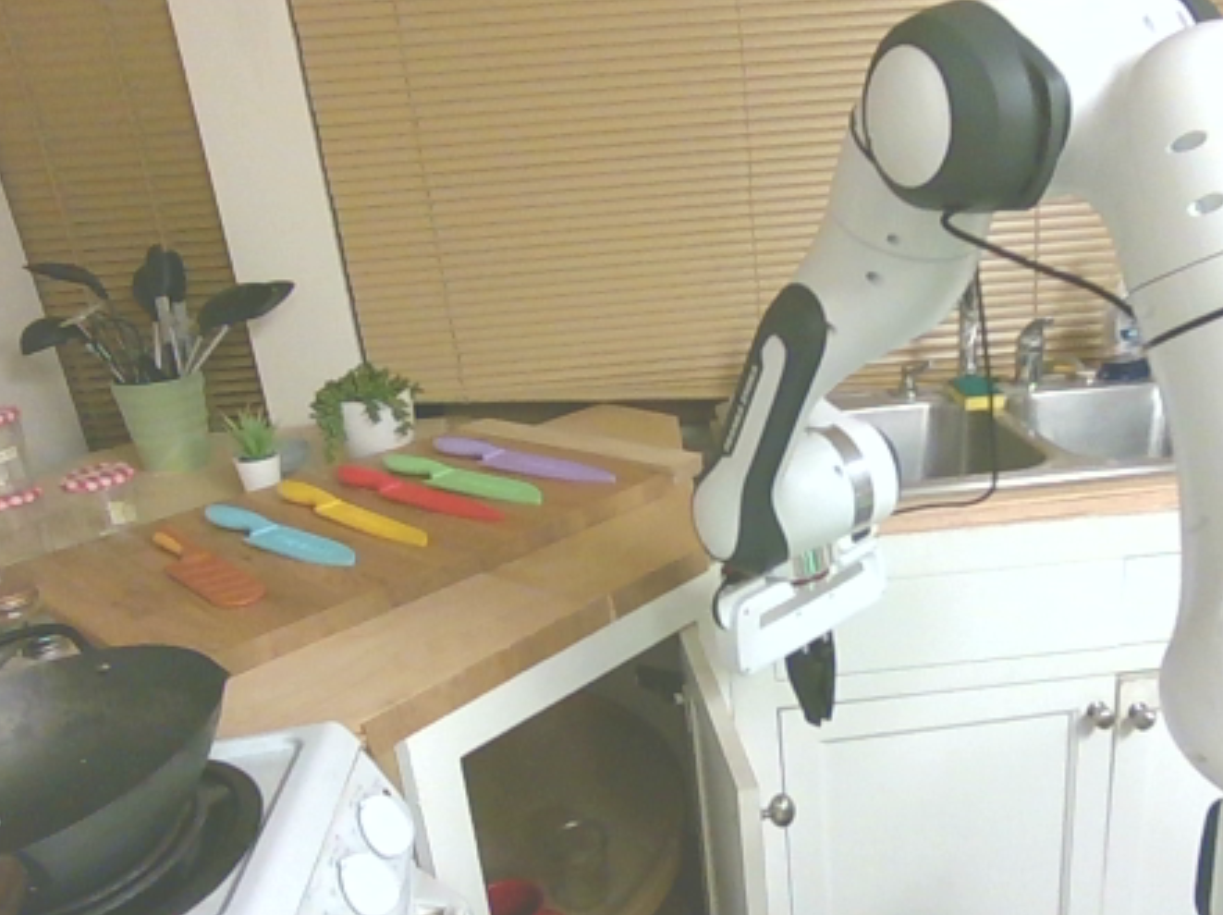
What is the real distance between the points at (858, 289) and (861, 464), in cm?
19.2
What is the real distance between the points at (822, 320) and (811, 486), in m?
0.17
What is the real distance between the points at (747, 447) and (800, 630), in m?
0.27
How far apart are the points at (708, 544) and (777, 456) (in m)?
0.12
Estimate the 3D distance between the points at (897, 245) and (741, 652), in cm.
42.3
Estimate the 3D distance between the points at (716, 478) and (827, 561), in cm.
19.0
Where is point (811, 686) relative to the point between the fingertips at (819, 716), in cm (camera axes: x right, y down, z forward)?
-1.1, -3.5, -3.3
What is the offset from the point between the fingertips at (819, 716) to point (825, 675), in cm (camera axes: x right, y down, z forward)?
0.4, -4.4, -2.3
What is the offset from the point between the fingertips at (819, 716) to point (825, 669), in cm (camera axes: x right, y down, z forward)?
0.4, -5.0, -2.4
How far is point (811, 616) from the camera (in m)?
1.04
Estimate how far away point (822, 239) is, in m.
0.75
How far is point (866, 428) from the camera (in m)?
0.91
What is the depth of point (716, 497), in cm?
85.6
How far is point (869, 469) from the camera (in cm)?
88.9
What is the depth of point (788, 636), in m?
1.03
